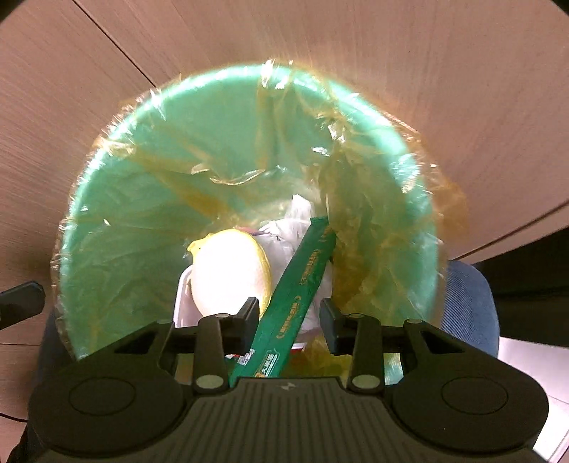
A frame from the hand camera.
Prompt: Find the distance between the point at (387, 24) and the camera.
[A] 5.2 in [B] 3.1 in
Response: [A] 5.2 in

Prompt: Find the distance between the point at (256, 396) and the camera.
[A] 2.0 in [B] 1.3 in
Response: [A] 2.0 in

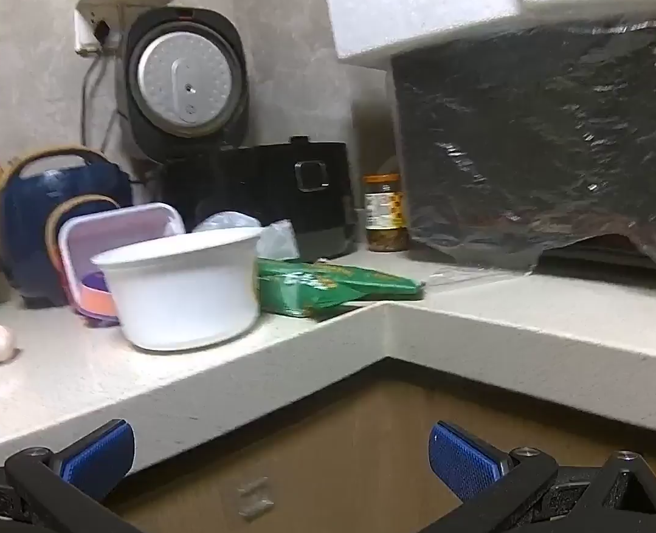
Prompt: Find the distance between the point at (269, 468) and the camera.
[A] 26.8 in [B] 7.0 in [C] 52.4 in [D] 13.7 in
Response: [D] 13.7 in

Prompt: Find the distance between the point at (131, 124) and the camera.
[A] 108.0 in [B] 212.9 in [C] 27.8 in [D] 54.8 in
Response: [C] 27.8 in

